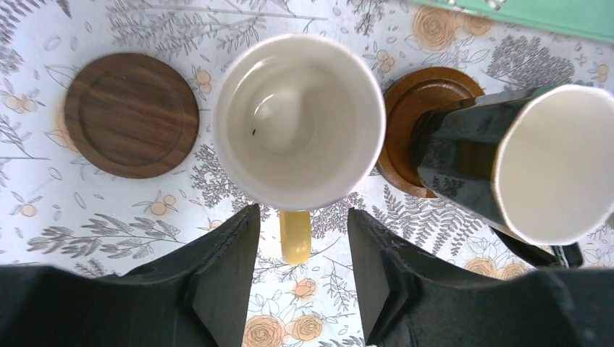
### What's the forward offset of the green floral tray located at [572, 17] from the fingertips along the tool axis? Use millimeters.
203

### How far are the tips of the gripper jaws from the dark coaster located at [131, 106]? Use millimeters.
160

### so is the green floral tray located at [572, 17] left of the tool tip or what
no

